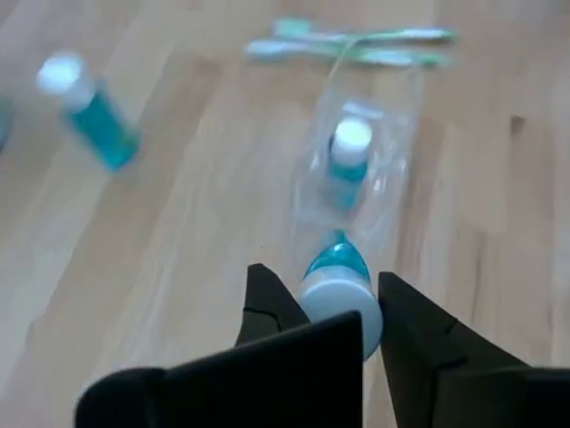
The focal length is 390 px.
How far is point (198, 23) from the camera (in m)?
0.36
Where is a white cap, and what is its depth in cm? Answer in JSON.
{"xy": [336, 293], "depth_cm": 9.3}
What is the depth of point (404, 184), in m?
0.34
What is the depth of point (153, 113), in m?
0.33
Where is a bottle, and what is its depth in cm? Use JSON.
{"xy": [65, 81], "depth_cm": 22.5}
